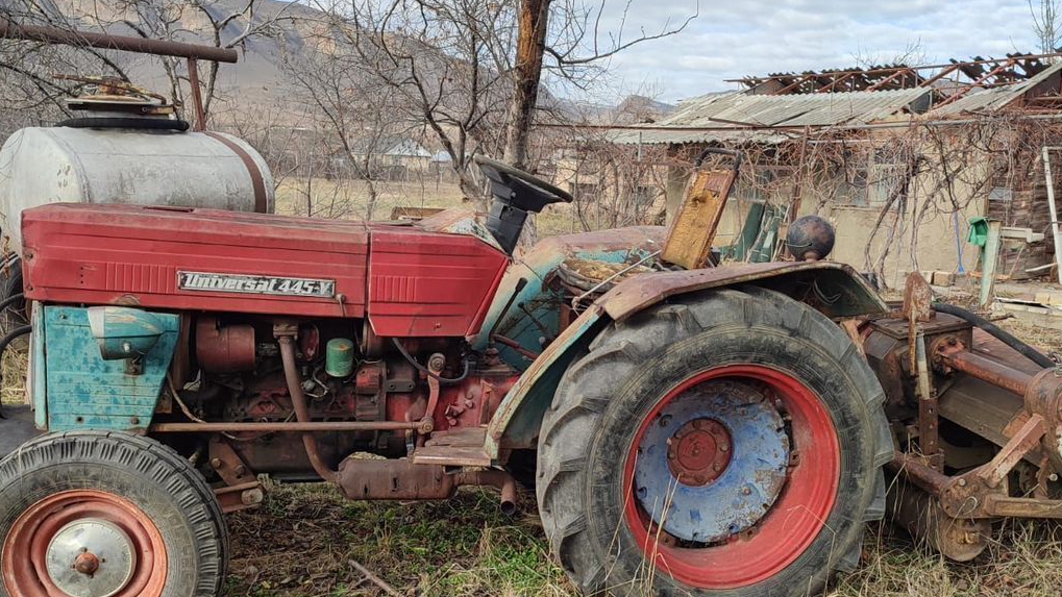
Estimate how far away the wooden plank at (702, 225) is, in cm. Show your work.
Edges: (713, 169), (680, 268)
True size ≈ 39.3 cm
Size in the image = sqrt((713 - 680)^2 + (268 - 169)^2) = 104 px
Focal length ≈ 890 px
Distance = focal length * true size / size in the image = 890 * 39.3 / 104 = 336.3 cm
